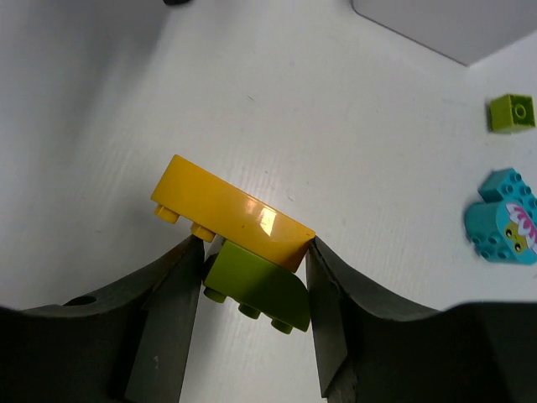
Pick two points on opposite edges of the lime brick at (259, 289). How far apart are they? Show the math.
True size ≈ 1.9 cm
Opposite edges: (252, 309), (270, 262)
Apparent size = sqrt((270 - 252)^2 + (309 - 262)^2) = 50 px
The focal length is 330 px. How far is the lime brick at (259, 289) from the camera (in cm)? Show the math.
Depth = focal length * true size / apparent size = 330 * 1.9 / 50 = 12.5 cm
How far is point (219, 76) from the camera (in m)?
0.25
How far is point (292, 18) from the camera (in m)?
0.27
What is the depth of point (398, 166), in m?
0.29
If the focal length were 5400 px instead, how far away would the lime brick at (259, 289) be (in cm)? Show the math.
Depth = focal length * true size / apparent size = 5400 * 1.9 / 50 = 205.2 cm
